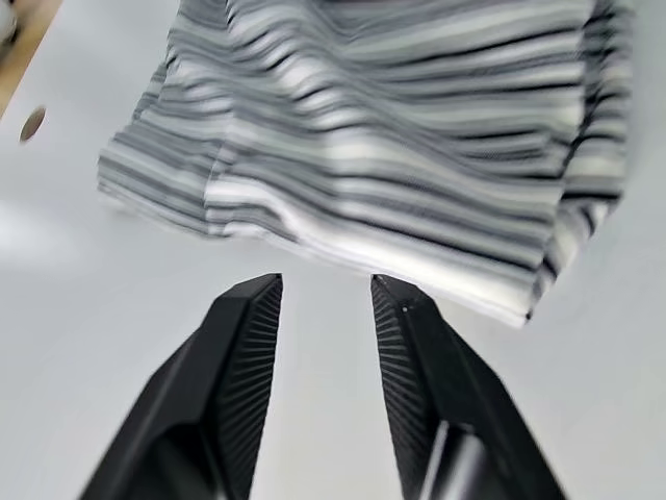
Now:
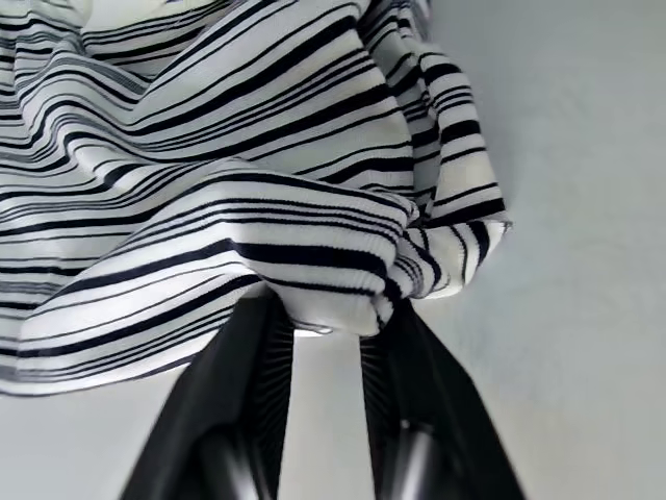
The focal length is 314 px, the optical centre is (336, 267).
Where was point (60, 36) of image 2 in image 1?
out of view
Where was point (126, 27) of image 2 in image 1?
out of view
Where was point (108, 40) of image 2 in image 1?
out of view
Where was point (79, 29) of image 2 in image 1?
out of view
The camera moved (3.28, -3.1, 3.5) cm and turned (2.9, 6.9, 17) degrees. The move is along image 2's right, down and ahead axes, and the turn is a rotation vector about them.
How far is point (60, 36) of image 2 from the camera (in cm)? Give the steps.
Match in image 1: out of view, so can't triangulate
Estimated depth ≈ 18.9 cm
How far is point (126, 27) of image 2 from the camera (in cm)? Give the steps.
Match in image 1: out of view, so can't triangulate
Estimated depth ≈ 17.4 cm
